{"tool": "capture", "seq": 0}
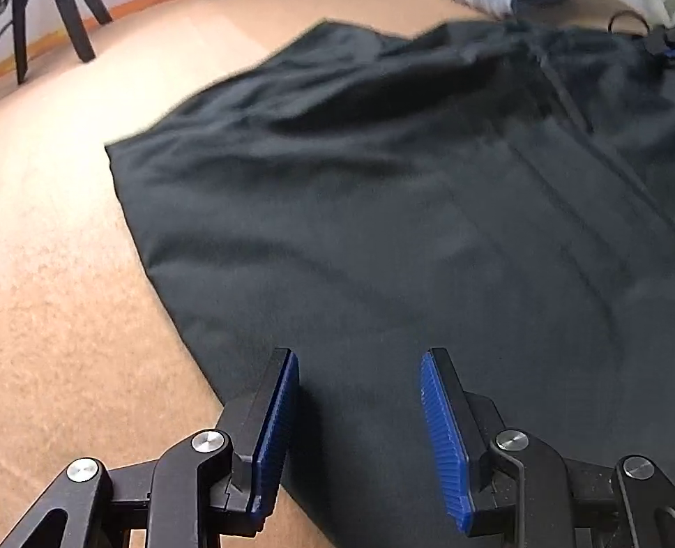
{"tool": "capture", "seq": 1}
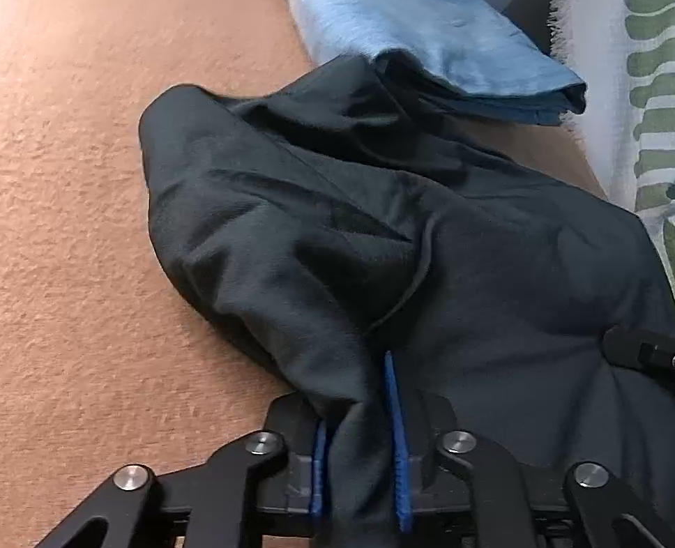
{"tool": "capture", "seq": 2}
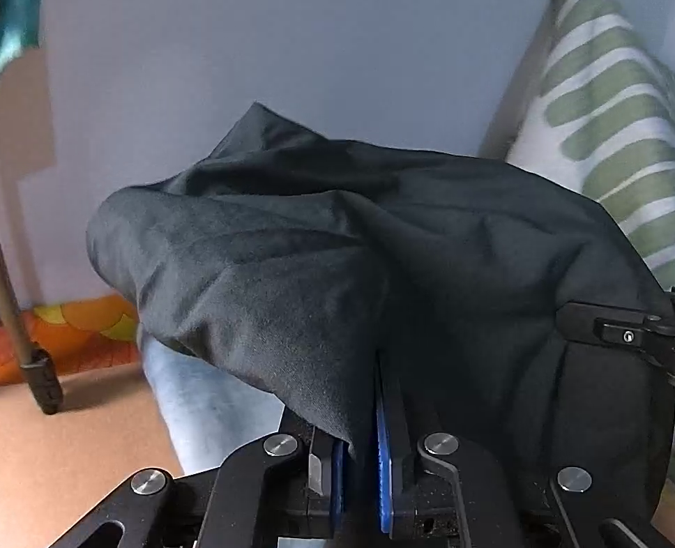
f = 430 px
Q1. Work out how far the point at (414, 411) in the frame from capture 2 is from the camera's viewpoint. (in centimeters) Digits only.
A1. 9

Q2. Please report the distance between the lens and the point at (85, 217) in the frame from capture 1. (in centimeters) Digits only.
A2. 11

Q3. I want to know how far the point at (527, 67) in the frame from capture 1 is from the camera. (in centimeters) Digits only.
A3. 27

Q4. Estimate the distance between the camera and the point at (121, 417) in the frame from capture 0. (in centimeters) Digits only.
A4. 13

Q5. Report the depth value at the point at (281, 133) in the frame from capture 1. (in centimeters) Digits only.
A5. 15

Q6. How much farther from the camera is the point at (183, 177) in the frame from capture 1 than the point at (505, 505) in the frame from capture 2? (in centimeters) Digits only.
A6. 5

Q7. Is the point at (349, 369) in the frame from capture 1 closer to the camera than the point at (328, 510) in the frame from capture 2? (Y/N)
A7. N.

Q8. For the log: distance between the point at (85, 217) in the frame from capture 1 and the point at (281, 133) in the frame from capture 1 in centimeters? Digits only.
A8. 8

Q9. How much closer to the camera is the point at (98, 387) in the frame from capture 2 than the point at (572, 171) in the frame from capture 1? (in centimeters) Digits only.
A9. 11

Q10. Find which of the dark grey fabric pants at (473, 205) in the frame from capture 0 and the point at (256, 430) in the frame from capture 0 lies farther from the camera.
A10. dark grey fabric pants at (473, 205) in the frame from capture 0

